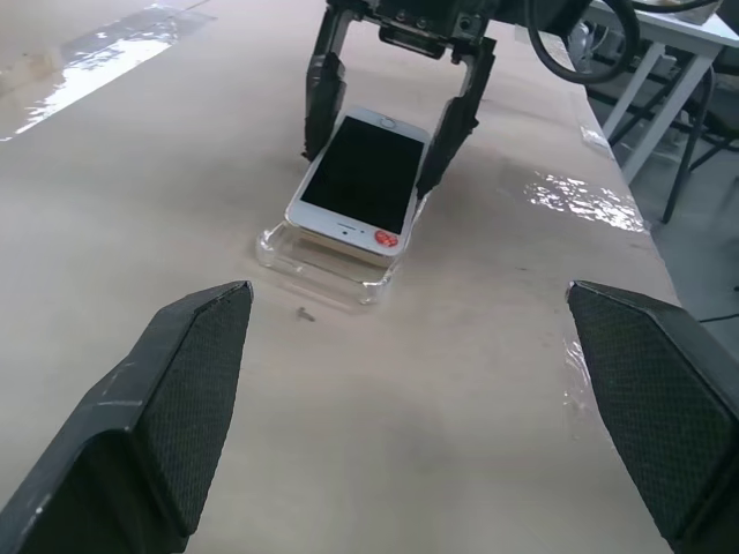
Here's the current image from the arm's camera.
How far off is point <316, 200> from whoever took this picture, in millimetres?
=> 206 mm
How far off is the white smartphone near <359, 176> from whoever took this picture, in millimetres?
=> 223 mm
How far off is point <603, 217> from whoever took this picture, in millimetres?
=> 275 mm
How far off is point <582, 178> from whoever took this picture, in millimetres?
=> 306 mm
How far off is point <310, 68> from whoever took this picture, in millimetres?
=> 220 mm
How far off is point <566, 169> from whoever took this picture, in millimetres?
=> 312 mm
